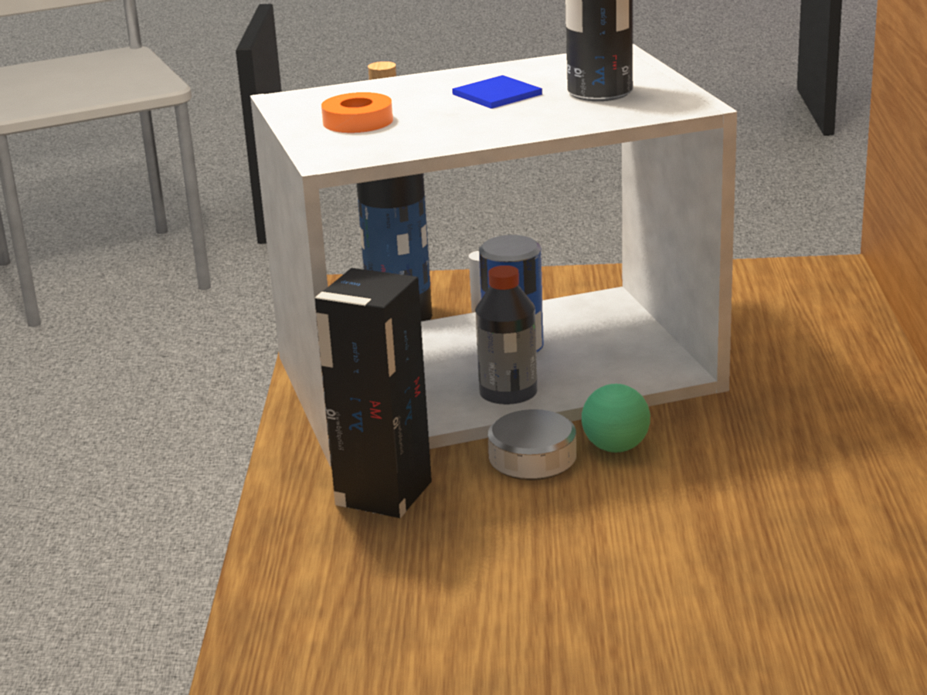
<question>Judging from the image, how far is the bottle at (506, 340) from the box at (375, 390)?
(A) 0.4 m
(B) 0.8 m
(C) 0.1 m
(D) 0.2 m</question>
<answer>D</answer>
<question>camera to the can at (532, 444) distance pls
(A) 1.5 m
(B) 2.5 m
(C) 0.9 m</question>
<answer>A</answer>
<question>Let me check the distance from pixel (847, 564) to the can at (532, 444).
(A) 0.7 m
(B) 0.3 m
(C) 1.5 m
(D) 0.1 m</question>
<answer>B</answer>
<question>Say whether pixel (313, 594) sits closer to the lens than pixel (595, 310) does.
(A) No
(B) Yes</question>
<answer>B</answer>
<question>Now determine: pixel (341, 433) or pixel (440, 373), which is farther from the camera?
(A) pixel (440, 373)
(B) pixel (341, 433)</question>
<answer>A</answer>
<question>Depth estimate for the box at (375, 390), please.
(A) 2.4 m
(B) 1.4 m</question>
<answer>B</answer>
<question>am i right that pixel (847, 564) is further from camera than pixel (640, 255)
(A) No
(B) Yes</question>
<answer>A</answer>
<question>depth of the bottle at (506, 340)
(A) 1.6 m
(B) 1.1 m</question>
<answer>A</answer>
